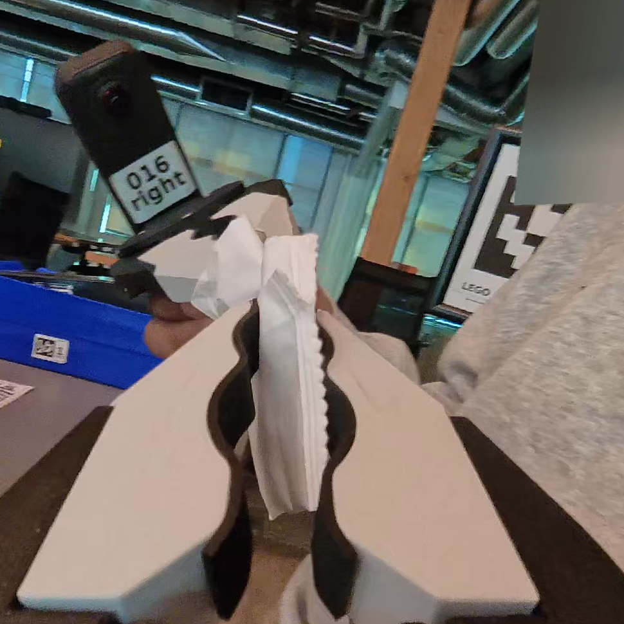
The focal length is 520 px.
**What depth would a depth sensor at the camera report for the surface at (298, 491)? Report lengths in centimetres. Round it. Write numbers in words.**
Eleven centimetres.

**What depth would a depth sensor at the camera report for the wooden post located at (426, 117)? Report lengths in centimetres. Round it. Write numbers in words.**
Three hundred six centimetres.

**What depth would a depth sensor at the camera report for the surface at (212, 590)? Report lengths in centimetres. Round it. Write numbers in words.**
Seven centimetres.

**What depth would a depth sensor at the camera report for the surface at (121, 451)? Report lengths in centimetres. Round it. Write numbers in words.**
Eight centimetres.

